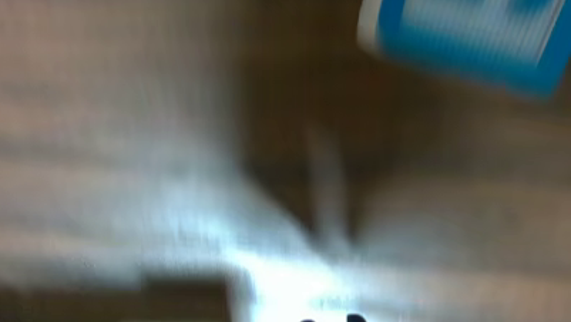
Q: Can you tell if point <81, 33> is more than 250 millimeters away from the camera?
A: nope
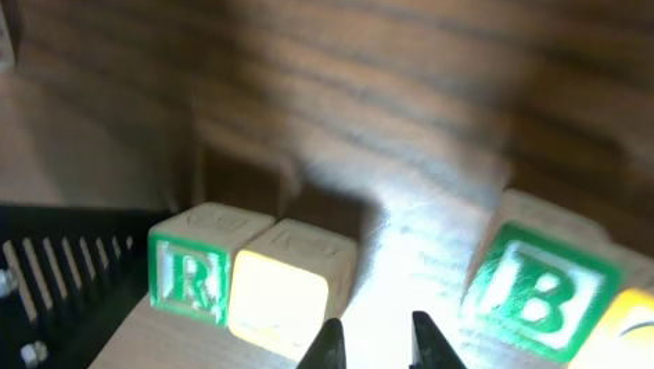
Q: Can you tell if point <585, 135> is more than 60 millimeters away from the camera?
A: yep
